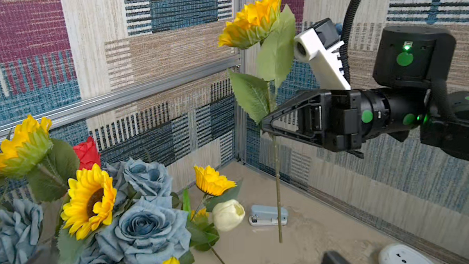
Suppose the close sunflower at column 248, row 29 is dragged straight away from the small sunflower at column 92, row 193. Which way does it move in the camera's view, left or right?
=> right
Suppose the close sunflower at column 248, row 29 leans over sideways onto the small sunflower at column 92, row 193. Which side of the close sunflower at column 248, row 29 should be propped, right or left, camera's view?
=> left
